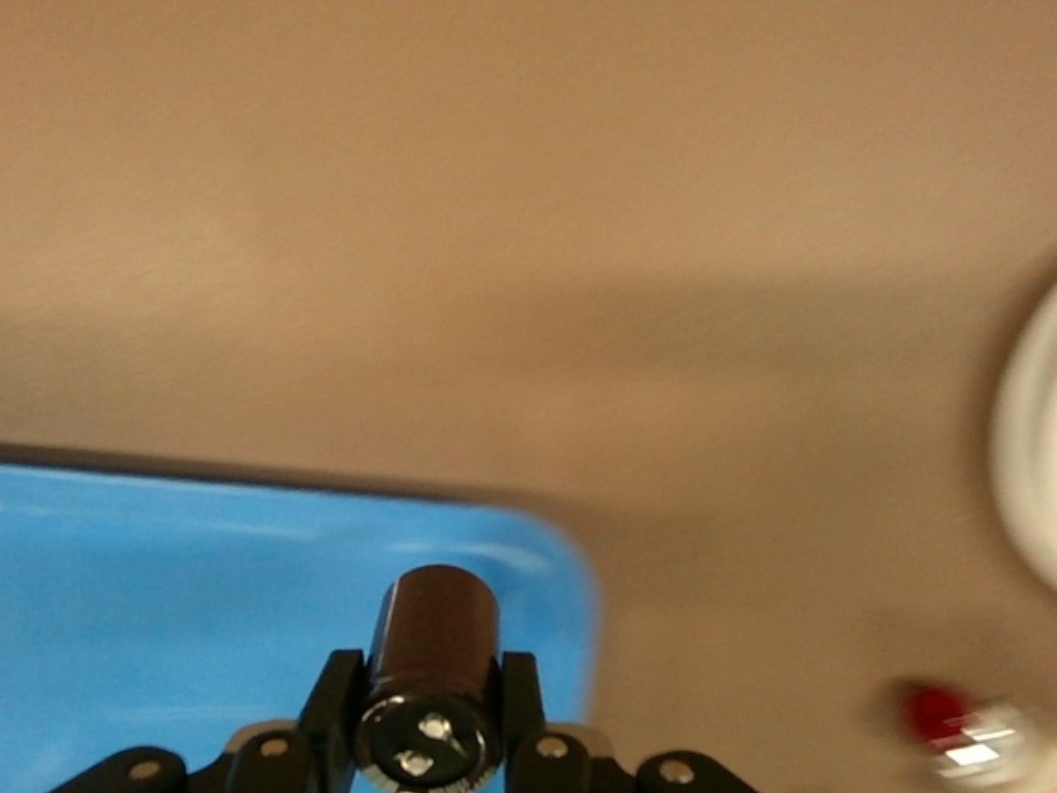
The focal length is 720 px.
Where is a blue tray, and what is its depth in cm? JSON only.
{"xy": [78, 617], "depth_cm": 25.8}
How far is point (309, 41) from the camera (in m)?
0.222
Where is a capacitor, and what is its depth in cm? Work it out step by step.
Pixel: (429, 735)
Endpoints: (370, 683), (497, 683)
Apparent size = 497 − 370 = 127 px
True size ≈ 2.5 cm
Depth = focal length × true size ÷ apparent size = 720 × 2.5 ÷ 127 = 14.2 cm
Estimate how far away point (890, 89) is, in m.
0.231
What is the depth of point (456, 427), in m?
0.250
